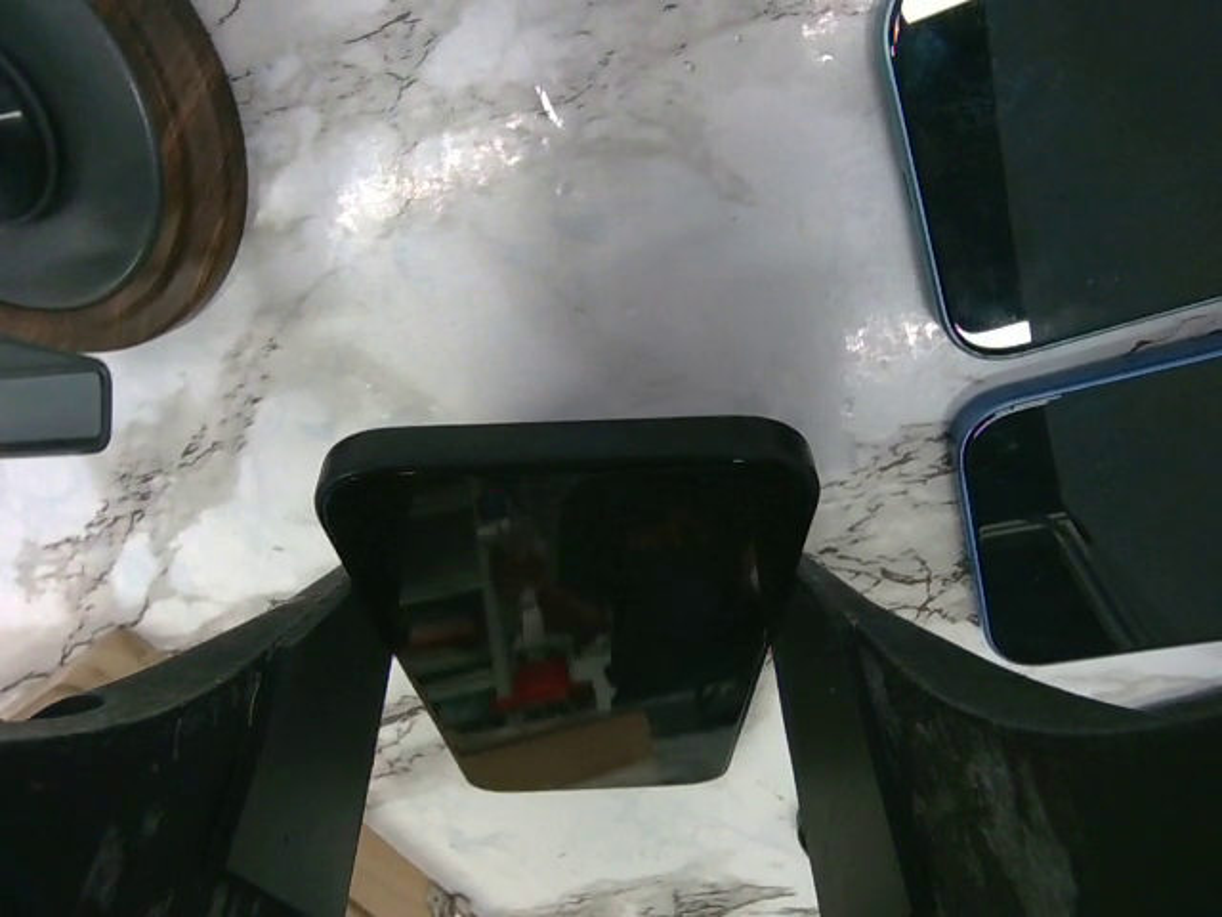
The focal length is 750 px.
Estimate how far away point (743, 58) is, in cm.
13.0
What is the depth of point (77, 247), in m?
0.150
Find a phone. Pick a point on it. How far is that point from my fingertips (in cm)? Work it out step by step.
Where the fingertips would meet: at (585, 562), depth ≈ 14.9 cm
Phone: at (575, 583), depth ≈ 12.1 cm
Ahead = object depth − fingertip depth = 12.1 − 14.9 = -2.8 cm
Right of the fingertips ≈ 0.0 cm
Down from the fingertips ≈ 0.0 cm
Total distance = √(ahead² + right² + down²) = √((-2.8)² + 0.0² + 0.0²) = 2.8 cm
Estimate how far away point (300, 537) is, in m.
0.192
